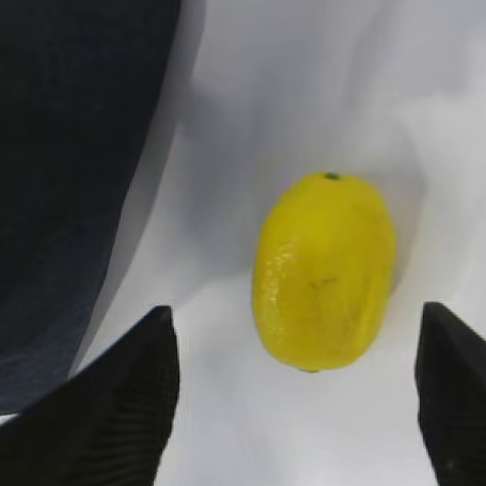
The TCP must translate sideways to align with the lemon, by 1.1 cm to the right.
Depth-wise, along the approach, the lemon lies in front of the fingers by 4.9 cm.
